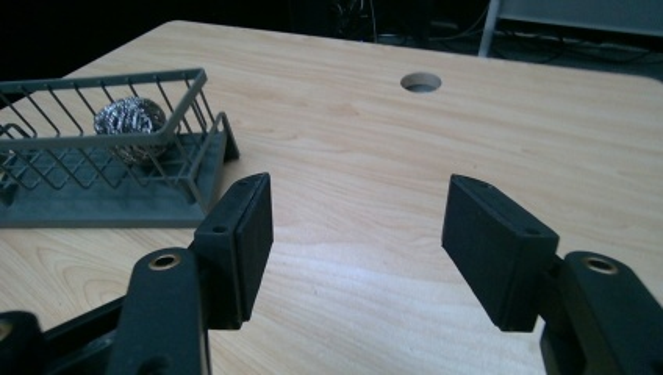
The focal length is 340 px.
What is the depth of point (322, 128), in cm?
37.4
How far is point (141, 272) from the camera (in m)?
0.06
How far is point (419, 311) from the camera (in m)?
0.23
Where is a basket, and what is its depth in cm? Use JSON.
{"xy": [57, 142], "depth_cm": 24.0}
